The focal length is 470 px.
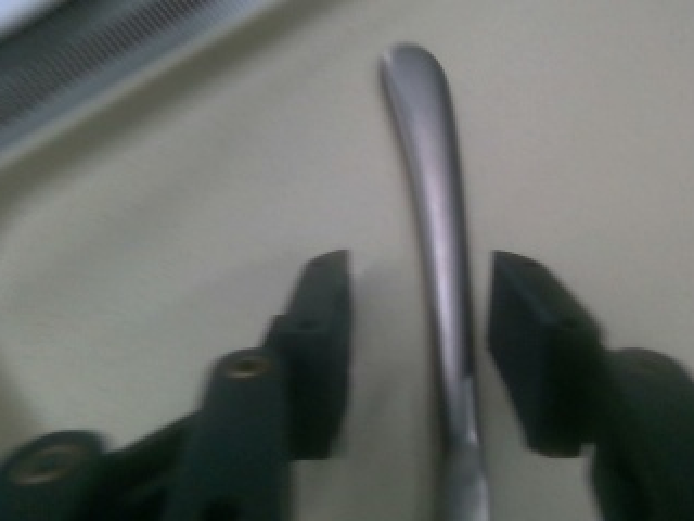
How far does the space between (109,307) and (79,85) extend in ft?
0.216

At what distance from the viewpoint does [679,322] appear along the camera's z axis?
4.78 inches

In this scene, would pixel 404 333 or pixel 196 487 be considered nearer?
pixel 196 487

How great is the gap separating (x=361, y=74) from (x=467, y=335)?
80mm

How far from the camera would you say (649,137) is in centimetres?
13.4

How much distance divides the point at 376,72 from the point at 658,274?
9.8 cm

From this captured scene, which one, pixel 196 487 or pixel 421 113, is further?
pixel 421 113

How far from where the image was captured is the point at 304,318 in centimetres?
7.6

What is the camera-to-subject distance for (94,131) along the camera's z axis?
123 mm

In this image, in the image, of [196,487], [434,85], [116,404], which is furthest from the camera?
[434,85]

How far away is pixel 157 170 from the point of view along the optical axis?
5.03 inches

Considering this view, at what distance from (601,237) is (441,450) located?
72mm

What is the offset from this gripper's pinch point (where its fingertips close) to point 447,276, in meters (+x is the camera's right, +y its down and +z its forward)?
(0.010, -0.003, 0.009)

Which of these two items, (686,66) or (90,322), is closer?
(90,322)

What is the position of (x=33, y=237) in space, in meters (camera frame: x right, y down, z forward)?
(-0.079, -0.006, 0.123)

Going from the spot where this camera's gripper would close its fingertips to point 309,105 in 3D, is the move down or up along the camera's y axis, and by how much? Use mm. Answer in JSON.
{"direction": "up", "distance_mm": 51}

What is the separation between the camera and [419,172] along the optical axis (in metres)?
0.128

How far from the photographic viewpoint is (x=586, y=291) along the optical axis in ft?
0.403

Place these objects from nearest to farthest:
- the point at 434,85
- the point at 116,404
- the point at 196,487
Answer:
1. the point at 196,487
2. the point at 116,404
3. the point at 434,85

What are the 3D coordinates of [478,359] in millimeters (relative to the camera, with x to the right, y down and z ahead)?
(32, 24, 113)

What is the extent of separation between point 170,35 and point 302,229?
73 millimetres

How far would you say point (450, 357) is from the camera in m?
0.118

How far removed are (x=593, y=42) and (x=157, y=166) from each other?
0.443ft

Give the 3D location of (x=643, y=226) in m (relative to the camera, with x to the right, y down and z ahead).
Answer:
(0.084, -0.009, 0.127)

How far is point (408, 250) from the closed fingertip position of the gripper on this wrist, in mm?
16

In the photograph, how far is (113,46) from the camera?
14.1cm

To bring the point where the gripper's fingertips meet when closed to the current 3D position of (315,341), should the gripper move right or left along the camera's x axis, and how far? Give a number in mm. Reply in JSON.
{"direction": "left", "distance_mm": 21}
